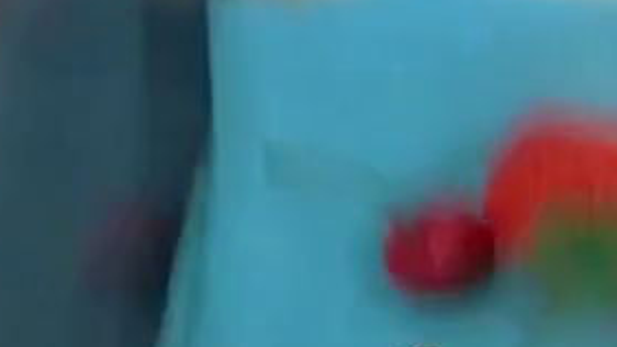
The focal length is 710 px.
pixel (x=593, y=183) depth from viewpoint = 12.3 cm
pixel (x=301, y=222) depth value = 15.7 cm
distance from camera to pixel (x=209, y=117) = 17.6 cm
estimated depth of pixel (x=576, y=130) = 13.3 cm
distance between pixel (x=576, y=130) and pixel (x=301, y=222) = 6.1 cm
